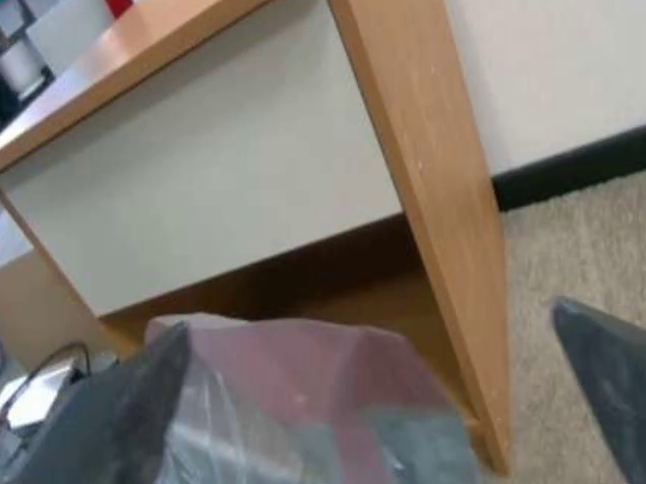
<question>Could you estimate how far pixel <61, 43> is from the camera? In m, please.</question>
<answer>around 1.101m</answer>
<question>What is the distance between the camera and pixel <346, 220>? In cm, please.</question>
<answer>around 41.7cm</answer>
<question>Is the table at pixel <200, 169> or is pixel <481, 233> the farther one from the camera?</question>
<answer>pixel <481, 233></answer>
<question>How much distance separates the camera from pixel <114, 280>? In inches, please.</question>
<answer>around 20.3in</answer>
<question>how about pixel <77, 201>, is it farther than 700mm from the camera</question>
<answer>no</answer>
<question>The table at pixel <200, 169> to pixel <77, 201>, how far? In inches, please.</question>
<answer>around 5.3in</answer>
